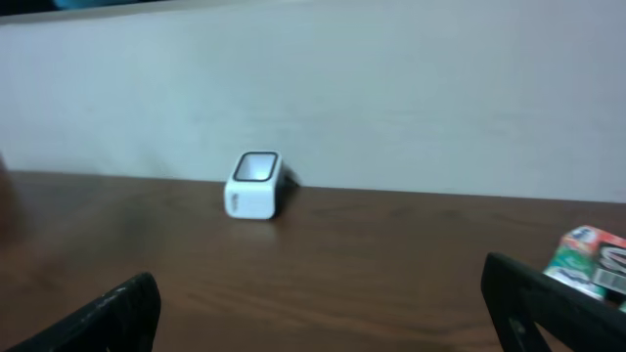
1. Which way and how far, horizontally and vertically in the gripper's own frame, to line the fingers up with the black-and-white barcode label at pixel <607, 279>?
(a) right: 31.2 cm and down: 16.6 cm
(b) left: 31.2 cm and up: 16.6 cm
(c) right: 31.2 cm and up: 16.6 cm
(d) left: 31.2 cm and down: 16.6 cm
a
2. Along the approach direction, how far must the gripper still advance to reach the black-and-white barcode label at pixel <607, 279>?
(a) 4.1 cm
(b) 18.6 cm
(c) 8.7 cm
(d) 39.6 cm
b
